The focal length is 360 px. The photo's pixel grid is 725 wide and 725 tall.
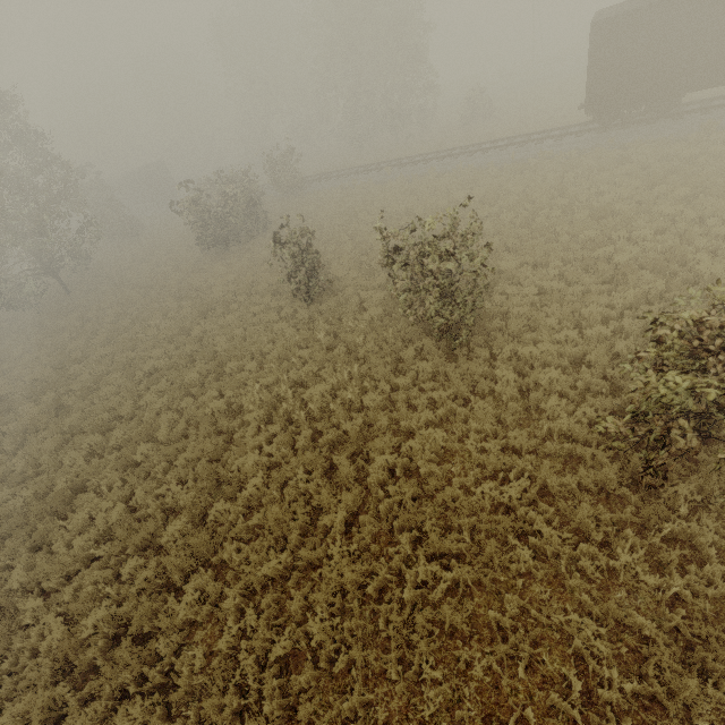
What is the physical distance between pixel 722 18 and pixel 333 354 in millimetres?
21047

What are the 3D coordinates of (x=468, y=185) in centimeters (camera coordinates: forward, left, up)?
(2139, -625, 1046)

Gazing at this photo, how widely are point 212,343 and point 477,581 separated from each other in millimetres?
13165

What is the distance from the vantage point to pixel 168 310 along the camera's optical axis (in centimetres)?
1961

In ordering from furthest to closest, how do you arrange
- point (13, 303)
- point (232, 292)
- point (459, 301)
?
point (13, 303), point (232, 292), point (459, 301)

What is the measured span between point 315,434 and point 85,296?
26988mm

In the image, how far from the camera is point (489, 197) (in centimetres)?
1812

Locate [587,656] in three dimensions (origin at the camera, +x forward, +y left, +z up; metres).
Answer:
(4.98, -3.09, -4.04)

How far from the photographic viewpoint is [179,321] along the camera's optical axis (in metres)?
18.2

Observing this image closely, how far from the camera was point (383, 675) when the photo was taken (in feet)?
18.4

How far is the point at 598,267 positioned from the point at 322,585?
37.3 feet

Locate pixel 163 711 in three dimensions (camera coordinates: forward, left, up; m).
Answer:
(6.01, 3.29, -5.79)

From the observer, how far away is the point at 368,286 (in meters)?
14.9

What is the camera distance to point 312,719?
5.48 m

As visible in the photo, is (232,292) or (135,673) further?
(232,292)

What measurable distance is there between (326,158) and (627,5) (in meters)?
31.0

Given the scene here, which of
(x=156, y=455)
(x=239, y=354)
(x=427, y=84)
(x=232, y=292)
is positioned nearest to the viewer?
(x=156, y=455)

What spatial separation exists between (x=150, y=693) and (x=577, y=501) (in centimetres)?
820

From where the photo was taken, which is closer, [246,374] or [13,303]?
[246,374]

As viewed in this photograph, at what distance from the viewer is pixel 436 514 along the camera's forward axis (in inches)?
286

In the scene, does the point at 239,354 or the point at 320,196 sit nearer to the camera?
the point at 239,354

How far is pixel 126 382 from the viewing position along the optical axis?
14.3 m
